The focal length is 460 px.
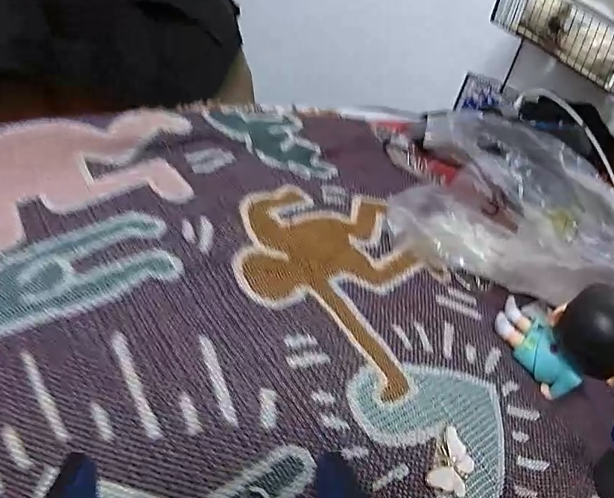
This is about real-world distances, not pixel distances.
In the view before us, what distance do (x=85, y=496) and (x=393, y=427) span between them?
0.18 metres

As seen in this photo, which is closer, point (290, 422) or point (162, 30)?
point (290, 422)

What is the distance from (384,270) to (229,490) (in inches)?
7.95

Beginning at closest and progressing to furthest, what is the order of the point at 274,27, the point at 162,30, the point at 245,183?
1. the point at 245,183
2. the point at 162,30
3. the point at 274,27

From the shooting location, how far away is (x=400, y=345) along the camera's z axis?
0.28 metres

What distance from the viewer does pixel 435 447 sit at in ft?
0.76

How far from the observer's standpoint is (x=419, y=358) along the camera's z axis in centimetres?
27.9

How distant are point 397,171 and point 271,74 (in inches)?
35.83

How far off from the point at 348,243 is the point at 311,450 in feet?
0.57

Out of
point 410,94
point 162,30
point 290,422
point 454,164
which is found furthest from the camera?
point 410,94

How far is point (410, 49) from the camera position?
91.5 cm

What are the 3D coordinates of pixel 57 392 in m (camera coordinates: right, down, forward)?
(-0.117, 0.066, 0.185)

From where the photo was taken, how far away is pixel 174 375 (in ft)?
0.70

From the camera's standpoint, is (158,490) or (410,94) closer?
(158,490)

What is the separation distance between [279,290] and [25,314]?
0.15 m

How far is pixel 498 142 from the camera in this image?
0.43m

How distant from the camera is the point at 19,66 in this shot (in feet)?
1.36

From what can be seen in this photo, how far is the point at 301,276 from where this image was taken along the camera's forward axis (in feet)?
0.99

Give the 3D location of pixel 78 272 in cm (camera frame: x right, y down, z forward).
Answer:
(-13.3, 1.0, 24.6)

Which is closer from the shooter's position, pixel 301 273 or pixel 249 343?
pixel 249 343

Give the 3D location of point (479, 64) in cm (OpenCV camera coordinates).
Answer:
(35.0, -37.0, 80.9)

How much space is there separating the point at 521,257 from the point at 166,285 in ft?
0.80

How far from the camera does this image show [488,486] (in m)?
0.22
